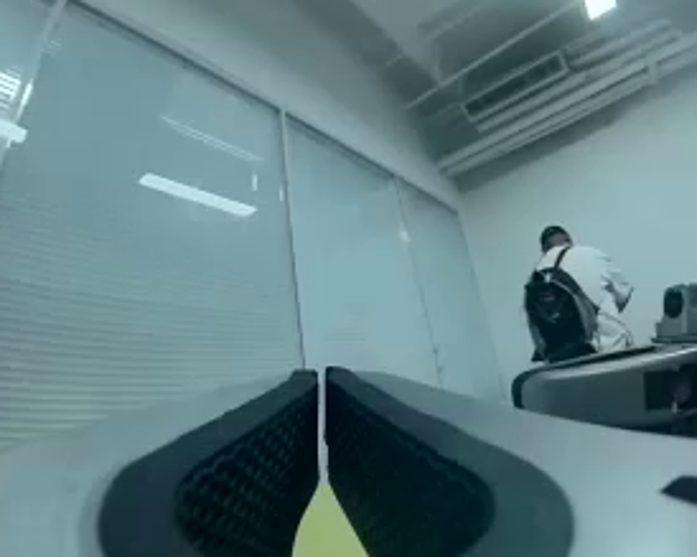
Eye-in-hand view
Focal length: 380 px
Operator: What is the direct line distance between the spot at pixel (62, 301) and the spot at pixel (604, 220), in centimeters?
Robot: Just about 331.8 centimeters.
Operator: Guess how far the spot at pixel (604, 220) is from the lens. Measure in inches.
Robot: I'd say 107.2 inches.
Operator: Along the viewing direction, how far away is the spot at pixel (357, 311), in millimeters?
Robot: Roughly 1786 millimeters from the viewpoint.
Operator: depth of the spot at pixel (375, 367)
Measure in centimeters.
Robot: Somewhere near 178.5 centimeters.
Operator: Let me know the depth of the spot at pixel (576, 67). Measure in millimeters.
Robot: Looks like 2405 millimeters.
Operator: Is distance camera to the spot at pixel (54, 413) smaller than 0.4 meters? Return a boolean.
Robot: False
